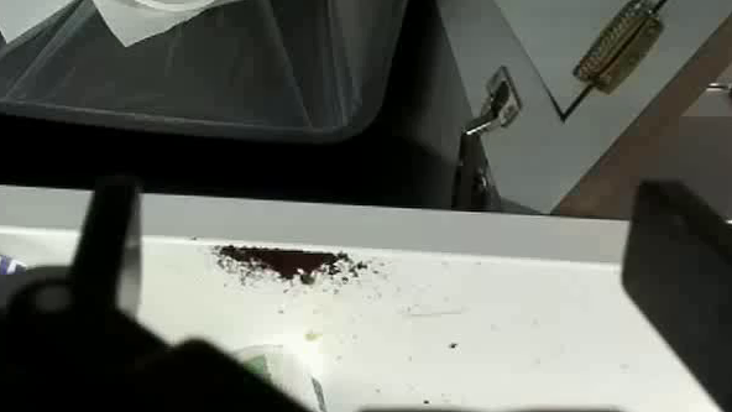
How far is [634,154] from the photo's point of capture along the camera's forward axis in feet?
1.69

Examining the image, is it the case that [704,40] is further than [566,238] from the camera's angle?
No

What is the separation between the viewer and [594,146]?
1.724 ft

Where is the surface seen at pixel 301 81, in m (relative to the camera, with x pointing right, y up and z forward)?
(-0.060, 0.115, 0.834)

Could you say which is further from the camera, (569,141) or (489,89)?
(489,89)

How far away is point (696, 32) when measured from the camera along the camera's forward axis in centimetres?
47.7

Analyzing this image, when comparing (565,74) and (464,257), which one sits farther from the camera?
(565,74)

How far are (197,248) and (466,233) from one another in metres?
0.14

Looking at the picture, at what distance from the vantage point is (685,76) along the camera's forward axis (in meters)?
0.49

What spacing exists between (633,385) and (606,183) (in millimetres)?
119

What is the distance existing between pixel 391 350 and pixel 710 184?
21.2cm

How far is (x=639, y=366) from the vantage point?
21.58 inches

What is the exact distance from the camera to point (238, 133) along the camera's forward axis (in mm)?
806

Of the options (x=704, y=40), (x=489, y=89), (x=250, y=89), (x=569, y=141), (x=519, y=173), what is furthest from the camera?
(x=250, y=89)

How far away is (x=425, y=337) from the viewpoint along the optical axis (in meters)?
0.53

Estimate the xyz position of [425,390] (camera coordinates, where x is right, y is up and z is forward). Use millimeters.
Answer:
(33, -107, 555)

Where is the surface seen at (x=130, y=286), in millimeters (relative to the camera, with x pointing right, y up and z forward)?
(-36, -12, 136)

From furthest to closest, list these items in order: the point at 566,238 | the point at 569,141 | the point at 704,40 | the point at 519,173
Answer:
the point at 519,173 > the point at 569,141 > the point at 566,238 > the point at 704,40

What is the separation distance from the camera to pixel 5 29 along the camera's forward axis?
77.4 centimetres

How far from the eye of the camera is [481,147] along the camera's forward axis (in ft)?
2.11

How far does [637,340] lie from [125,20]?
1.802 ft

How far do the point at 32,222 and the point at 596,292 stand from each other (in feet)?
0.99
